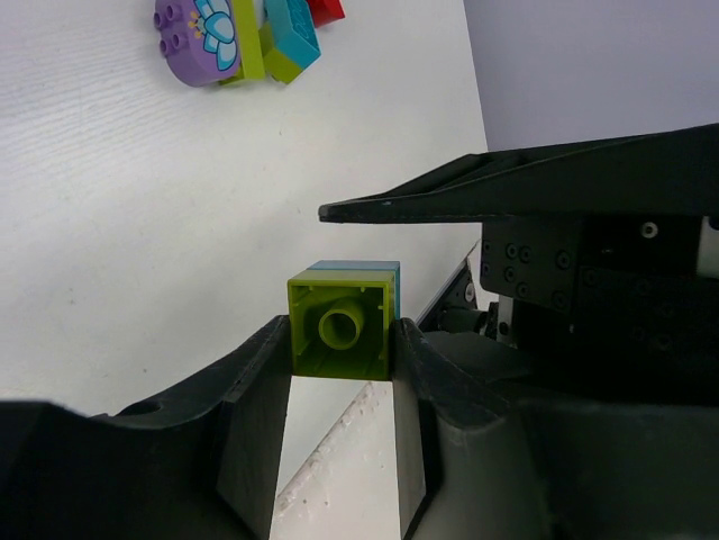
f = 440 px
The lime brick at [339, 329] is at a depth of 146 mm.
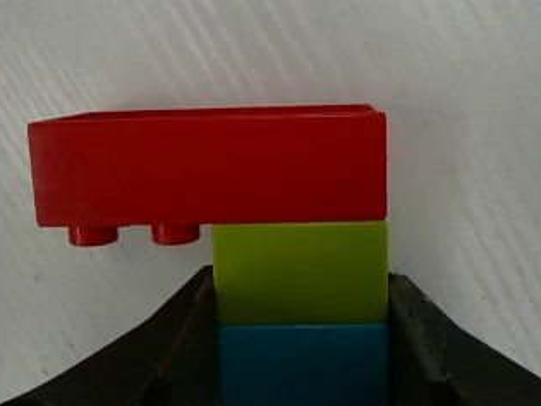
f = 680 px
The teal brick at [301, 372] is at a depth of 127 mm.
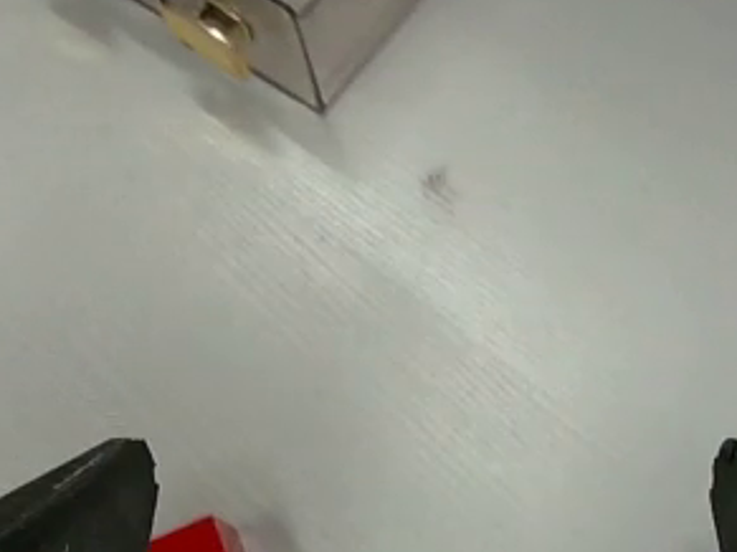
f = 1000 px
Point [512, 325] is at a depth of 353 mm.
